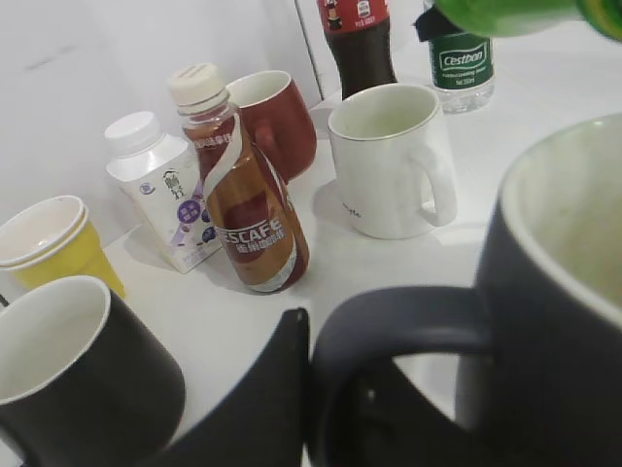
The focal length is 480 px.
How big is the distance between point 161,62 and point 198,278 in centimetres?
21.0

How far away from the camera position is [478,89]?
0.47 m

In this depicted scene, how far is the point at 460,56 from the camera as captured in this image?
455 mm

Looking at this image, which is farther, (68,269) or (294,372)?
(68,269)

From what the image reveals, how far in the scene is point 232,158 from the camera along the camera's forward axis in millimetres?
295

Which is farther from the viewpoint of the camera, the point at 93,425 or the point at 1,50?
the point at 1,50

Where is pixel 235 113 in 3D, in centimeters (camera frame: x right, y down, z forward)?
(-4.6, -6.3, 29.2)

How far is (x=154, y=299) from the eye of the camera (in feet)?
1.26

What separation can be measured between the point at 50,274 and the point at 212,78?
18.1cm

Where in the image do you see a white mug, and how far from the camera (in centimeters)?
[394,160], 32.1 centimeters

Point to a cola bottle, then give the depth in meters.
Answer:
(359, 39), 0.429 meters

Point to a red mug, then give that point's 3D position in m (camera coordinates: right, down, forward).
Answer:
[276, 121], at (-0.032, -0.088, 0.439)

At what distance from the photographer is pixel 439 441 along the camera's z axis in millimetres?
66

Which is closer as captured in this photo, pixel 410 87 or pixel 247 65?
pixel 410 87

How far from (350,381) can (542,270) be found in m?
0.04

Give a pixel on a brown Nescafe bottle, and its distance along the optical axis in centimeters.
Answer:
[243, 199], 30.6 centimeters

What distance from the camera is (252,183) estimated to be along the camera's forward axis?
0.30 metres

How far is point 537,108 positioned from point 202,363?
0.37 m

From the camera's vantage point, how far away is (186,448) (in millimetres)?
65

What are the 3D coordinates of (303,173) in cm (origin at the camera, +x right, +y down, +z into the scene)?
(-0.8, -4.4, 48.1)

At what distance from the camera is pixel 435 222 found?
33.9 cm

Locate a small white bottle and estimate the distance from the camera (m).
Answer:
(161, 196), 0.363 m
